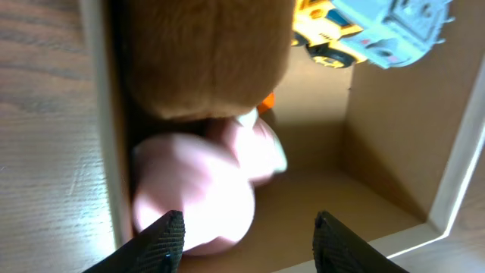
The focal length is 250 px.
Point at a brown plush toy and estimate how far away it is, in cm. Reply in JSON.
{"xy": [208, 45], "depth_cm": 8.7}
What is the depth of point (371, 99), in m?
0.20
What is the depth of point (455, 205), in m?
0.15
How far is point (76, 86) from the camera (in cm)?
14.3
